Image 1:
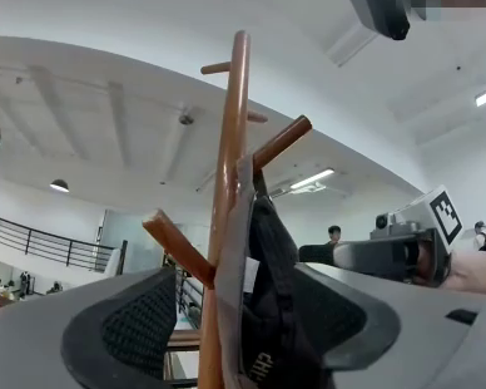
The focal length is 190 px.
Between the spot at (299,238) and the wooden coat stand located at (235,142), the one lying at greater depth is the spot at (299,238).
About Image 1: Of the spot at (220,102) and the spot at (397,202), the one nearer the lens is the spot at (220,102).
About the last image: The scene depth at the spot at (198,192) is 658 cm.
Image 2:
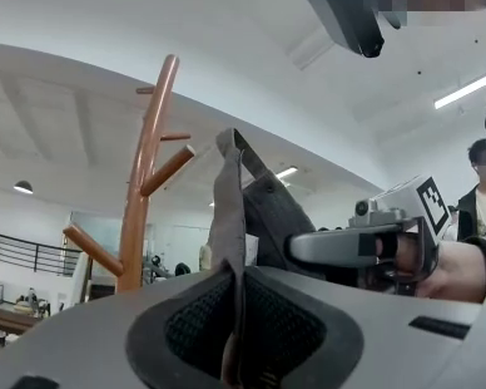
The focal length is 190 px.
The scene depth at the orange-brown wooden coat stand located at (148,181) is 24 cm.
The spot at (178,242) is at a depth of 624 cm.
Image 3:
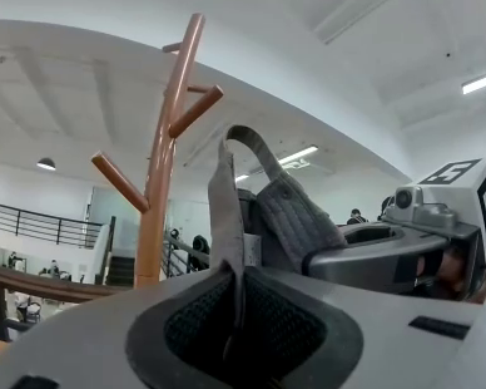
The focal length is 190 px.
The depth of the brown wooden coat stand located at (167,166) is 24 cm.
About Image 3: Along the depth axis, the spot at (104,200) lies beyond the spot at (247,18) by 486 cm.
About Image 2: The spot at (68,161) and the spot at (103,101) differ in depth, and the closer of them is the spot at (103,101).
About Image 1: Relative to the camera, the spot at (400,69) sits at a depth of 170 cm.
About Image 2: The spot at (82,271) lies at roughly 365 cm from the camera.
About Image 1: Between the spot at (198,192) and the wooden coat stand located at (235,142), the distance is 656 cm.
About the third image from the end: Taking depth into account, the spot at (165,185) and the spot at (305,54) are 588 cm apart.
